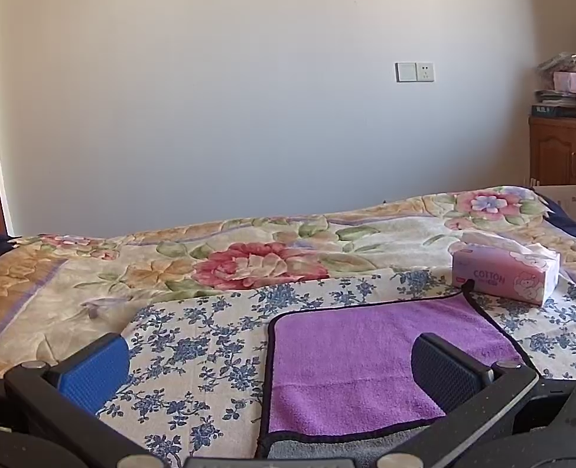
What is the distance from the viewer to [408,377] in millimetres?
428

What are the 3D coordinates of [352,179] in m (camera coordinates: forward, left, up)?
(1.877, -0.278, 0.233)

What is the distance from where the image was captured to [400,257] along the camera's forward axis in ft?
2.78

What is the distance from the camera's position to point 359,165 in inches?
73.23

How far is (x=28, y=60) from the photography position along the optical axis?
1.63 meters

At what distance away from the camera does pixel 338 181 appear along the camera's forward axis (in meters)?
1.88

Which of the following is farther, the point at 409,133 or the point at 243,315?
the point at 409,133

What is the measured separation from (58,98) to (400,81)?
4.924 ft

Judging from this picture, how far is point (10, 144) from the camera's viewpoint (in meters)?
1.74

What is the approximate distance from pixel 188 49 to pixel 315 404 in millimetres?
1648

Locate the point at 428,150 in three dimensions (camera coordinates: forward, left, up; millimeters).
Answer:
(1857, -620, 366)

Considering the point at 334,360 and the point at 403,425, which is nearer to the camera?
the point at 403,425

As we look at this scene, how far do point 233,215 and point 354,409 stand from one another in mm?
1554

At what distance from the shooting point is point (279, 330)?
56.4 cm

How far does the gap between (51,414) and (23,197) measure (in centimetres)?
212.9

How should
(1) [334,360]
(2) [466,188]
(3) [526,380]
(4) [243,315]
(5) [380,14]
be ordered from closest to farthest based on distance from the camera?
(3) [526,380], (1) [334,360], (4) [243,315], (5) [380,14], (2) [466,188]

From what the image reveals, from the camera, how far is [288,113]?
178.9 centimetres

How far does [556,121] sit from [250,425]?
1.84m

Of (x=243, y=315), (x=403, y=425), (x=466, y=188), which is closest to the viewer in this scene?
(x=403, y=425)

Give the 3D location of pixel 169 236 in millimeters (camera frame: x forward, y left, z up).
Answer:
(1088, 300, -7)

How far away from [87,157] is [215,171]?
586 mm

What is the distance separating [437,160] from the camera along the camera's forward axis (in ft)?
6.13

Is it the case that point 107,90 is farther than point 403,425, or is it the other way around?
point 107,90
